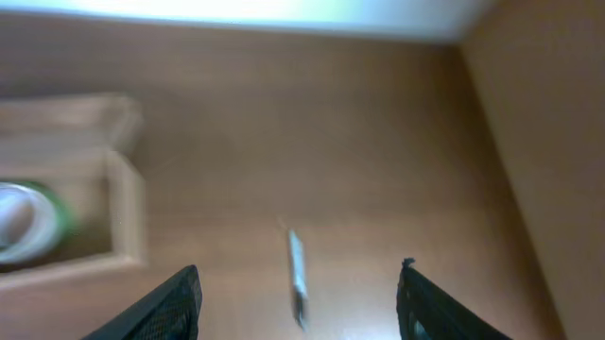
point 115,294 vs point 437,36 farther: Point 437,36
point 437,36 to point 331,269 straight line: 62.6 centimeters
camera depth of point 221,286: 46.0 centimeters
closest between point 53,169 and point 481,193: Point 53,169
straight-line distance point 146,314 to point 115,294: 45.2 centimeters
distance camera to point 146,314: 6.5 centimeters
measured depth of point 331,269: 50.4 centimeters
